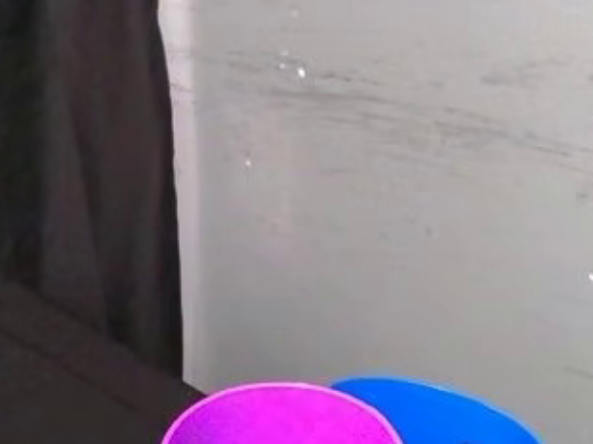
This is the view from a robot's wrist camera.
Need depth of the spot at [168, 111] from the camera. Answer in cm.

90.7 cm.

I'd like the distance from the camera to the spot at [185, 25]. Answer in cm.

89.3 cm.

What's the distance to the spot at [20, 399] from the camera position (cm)?

54.4 cm.

Report the depth value at the spot at [298, 374]. Answer in cm.

93.3 cm.

Tell me how far into the scene the spot at [315, 134] sits, measured from the camera. Answer in cm.

80.8 cm.

